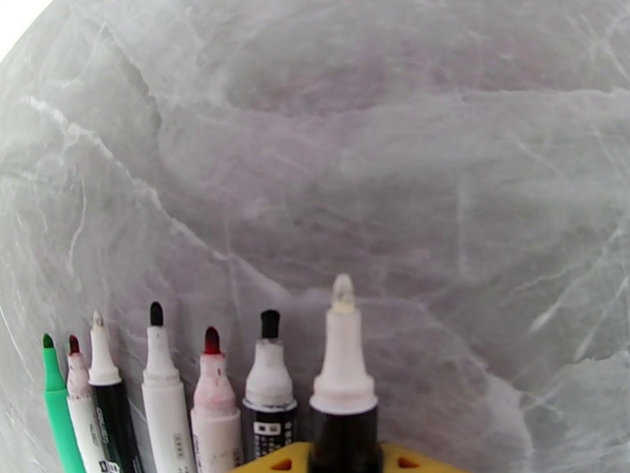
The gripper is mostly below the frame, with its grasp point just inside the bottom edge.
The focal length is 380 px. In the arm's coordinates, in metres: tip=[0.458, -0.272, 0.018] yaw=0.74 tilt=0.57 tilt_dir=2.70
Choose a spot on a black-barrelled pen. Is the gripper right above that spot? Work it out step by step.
Black-barrelled pen: at (344, 383)
Going straight down, the gripper lands at: (358, 458)
Gap right in the picture ≈ 0.001 m
Gap up in the picture ≈ 0.026 m
Picture right, in the arm's axes = (cos(yaw), sin(yaw)) = (cos(0.74), sin(0.74)) = (0.738, 0.674)
Picture up, in the arm's axes = (-sin(yaw), cos(yaw)) = (-0.674, 0.738)
Move = gap right × picture right + gap up × picture up = 0.001 × (0.738, 0.674) + 0.026 × (-0.674, 0.738) = (-0.017, 0.020) m
Goal = tip + move = (0.458, -0.272) + (-0.017, 0.020) = (0.441, -0.252) m
Length of the move = √((-0.017)² + 0.020²) = 0.026 m
Lined up (within 0.02 m)? 0.026 ≥ 0.02, so no
